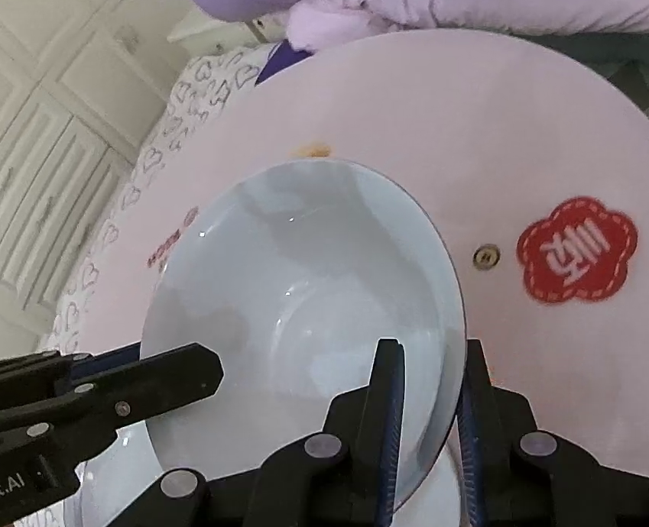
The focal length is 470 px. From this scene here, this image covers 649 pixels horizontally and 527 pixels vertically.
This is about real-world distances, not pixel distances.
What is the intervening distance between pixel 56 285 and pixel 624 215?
202.7 cm

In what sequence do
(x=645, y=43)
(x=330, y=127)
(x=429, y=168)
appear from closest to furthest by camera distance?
(x=429, y=168), (x=330, y=127), (x=645, y=43)

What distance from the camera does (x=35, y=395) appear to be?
0.15 meters

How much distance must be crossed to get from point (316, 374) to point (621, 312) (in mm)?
166

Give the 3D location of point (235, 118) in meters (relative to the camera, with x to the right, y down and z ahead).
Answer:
(-0.106, -0.162, 0.517)

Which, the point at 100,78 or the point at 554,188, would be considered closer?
the point at 554,188

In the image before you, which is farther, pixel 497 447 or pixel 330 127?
pixel 330 127

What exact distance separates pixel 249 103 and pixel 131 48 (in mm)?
1649

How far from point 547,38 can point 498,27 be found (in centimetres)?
13.7

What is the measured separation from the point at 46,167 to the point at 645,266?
1982 millimetres

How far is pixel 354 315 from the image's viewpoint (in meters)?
0.17

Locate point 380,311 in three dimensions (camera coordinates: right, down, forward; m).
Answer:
(0.019, 0.017, 0.162)

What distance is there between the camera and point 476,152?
31.7cm

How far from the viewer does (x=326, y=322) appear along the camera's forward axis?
17.6 centimetres

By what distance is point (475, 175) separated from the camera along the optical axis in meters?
0.31

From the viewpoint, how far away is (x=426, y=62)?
0.39 metres

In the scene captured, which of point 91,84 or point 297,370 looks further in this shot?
point 91,84

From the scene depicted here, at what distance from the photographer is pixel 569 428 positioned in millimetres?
206

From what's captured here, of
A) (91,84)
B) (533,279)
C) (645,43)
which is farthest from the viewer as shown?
(91,84)

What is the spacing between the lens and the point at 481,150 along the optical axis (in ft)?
1.03

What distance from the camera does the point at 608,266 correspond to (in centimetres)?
22.9

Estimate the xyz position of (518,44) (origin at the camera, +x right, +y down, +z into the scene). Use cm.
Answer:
(15.9, -18.7, 34.3)

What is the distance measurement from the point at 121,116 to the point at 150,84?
0.20 metres
